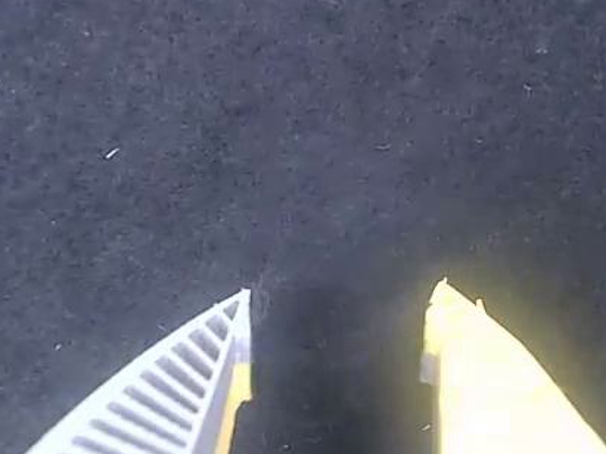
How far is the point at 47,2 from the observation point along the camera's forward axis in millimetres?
141

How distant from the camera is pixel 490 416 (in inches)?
3.78

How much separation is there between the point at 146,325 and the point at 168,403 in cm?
5.4

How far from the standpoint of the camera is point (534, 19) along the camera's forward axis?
159 mm

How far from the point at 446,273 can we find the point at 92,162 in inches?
3.32

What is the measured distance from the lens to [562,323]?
0.166m

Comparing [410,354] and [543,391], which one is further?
[410,354]

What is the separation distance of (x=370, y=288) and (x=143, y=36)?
7.6cm

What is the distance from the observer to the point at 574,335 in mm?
166

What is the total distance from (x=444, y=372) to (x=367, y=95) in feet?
0.231

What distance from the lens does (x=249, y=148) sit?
0.150 meters

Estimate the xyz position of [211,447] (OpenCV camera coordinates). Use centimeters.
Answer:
(-1.3, 3.1, 9.7)

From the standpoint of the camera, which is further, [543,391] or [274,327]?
[274,327]

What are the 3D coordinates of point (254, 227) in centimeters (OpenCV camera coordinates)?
(-1.1, 0.0, 15.1)

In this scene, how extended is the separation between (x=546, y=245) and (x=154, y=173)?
0.095 meters

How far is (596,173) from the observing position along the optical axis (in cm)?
16.4

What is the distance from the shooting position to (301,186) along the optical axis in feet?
0.500

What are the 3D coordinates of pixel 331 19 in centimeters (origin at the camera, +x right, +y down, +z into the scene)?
(0.6, -4.7, 15.1)

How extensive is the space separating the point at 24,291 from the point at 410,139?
9.1 cm

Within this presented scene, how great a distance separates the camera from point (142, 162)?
0.481ft
